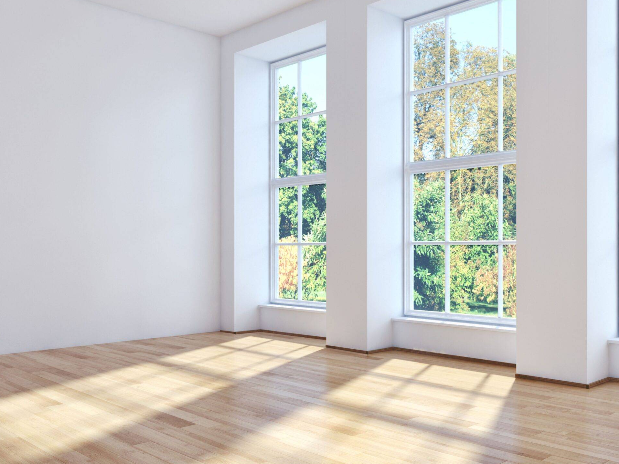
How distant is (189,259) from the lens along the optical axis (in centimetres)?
770

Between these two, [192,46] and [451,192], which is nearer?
[451,192]

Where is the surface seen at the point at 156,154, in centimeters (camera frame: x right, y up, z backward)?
(-185, 94, -740)

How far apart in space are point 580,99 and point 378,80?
231cm

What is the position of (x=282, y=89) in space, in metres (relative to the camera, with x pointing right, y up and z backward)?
(-0.36, 1.91, -8.06)

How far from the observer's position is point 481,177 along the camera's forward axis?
564 centimetres

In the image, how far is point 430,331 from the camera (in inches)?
230

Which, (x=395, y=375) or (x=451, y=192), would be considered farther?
(x=451, y=192)

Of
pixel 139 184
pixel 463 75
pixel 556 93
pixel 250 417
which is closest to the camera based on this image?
pixel 250 417

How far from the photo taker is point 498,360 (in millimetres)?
5249

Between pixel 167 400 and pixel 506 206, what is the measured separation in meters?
3.35

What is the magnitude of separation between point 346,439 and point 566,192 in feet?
8.42

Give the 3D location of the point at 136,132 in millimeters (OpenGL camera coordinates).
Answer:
(-2032, 1169, -7220)

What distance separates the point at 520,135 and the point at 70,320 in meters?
4.98

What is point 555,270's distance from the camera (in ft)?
14.8

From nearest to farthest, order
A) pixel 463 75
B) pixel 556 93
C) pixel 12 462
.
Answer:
pixel 12 462 < pixel 556 93 < pixel 463 75

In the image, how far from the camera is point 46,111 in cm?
651

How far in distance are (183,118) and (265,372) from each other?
383cm

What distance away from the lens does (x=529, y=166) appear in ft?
15.3

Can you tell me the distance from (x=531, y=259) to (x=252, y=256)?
411cm

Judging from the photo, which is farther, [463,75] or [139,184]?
[139,184]

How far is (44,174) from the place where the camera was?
255 inches

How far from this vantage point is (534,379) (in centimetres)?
458
